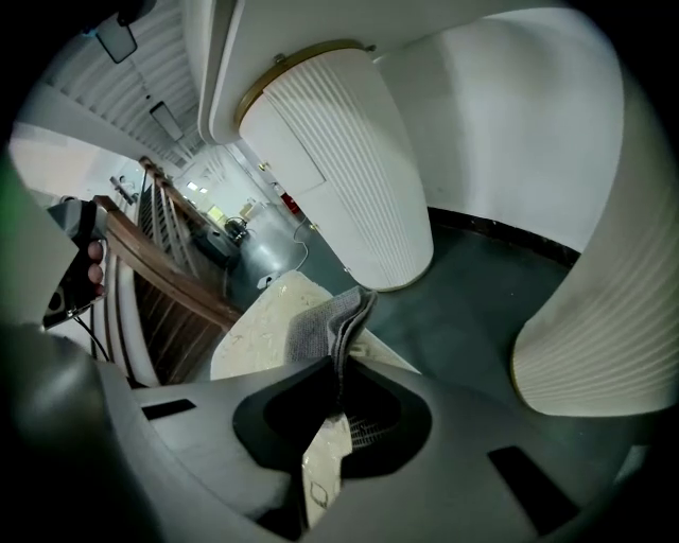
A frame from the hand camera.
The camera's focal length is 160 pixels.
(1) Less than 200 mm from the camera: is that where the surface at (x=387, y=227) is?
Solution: no
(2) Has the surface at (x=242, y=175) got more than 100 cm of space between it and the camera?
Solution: yes
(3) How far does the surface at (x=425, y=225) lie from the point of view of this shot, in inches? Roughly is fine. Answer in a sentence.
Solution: The surface at (x=425, y=225) sits 19 in from the camera.
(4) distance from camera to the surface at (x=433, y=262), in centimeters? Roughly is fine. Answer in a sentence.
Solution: The distance from the camera to the surface at (x=433, y=262) is 61 cm.
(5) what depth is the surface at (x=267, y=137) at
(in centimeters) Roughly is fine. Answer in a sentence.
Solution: Relative to the camera, the surface at (x=267, y=137) sits at a depth of 25 cm.
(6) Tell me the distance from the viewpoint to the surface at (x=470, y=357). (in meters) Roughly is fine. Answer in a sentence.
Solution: The surface at (x=470, y=357) has a depth from the camera of 0.36 m.
